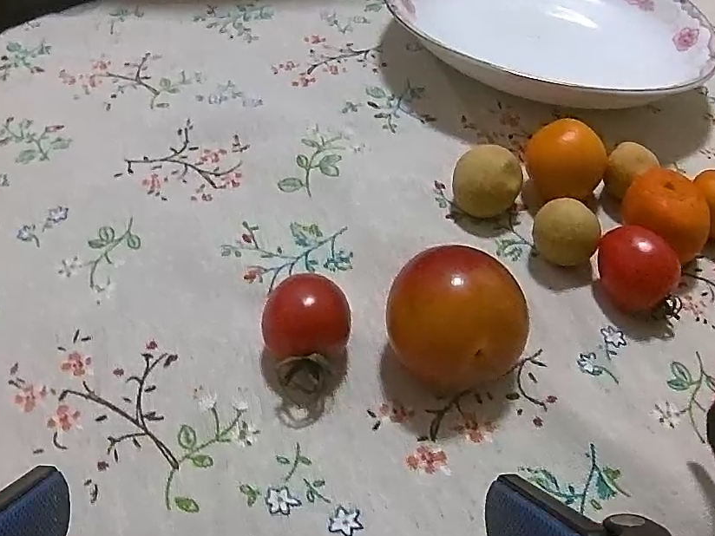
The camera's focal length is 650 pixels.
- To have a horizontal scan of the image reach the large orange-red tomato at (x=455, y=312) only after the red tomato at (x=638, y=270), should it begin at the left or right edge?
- Right
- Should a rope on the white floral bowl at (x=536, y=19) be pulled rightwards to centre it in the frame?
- No
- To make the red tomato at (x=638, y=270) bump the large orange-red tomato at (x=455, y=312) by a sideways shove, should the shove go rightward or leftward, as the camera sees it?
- Leftward
